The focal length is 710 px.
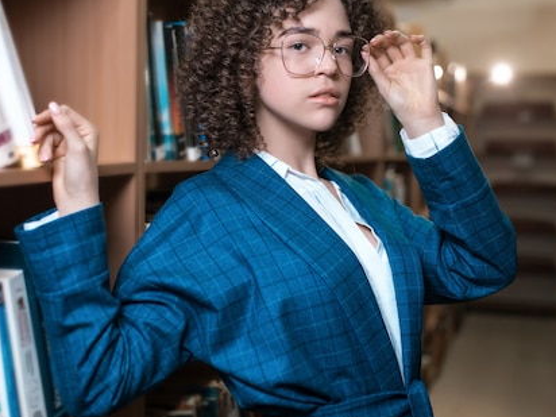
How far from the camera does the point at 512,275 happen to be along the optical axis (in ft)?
3.77

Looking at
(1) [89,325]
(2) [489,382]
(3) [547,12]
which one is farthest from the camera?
(3) [547,12]

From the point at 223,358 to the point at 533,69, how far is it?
5.68 metres

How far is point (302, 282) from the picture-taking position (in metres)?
0.92

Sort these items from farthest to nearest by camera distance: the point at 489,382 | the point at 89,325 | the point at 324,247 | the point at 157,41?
the point at 489,382
the point at 157,41
the point at 324,247
the point at 89,325

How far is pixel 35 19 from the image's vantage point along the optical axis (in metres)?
1.07

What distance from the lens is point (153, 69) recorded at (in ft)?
3.82

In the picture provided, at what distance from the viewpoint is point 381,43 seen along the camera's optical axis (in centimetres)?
108

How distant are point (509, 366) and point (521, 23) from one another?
3.06 meters

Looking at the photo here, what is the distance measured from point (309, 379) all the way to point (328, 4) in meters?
0.53

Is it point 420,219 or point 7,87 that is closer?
point 7,87

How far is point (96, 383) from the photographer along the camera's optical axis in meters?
0.81

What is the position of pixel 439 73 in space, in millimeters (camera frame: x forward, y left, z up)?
(1109, -253, 211)

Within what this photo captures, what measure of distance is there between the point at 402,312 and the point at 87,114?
21.6 inches

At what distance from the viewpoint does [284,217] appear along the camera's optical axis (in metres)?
0.97

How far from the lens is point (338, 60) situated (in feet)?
3.39

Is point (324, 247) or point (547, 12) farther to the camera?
point (547, 12)

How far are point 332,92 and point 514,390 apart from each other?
339 centimetres

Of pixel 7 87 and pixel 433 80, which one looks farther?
pixel 433 80

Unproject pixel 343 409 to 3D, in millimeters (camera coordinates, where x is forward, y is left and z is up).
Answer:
(940, -86, -265)

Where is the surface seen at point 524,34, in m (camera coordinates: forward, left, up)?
(5.95, -2.08, 1.47)

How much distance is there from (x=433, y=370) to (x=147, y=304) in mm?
3261

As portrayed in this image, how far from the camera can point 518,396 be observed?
12.6ft
